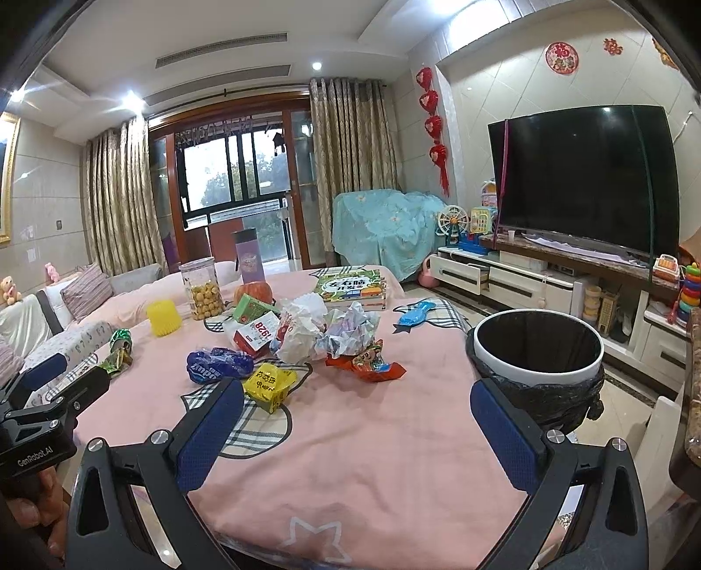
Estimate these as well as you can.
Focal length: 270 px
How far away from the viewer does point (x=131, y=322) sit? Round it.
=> Its depth is about 51 in.
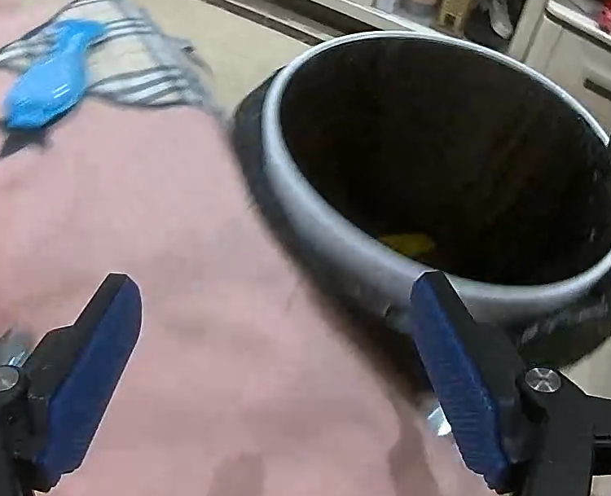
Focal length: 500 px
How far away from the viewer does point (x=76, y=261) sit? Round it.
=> Its depth is about 8 in.
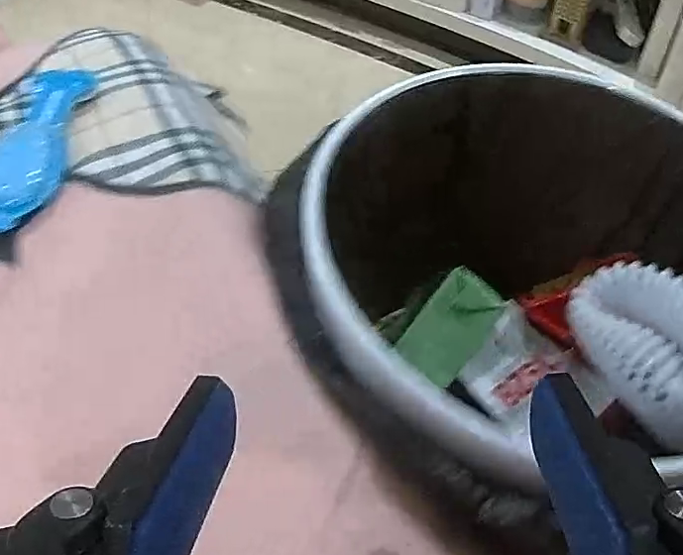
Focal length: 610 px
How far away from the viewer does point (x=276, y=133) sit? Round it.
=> Its depth is about 41 in.
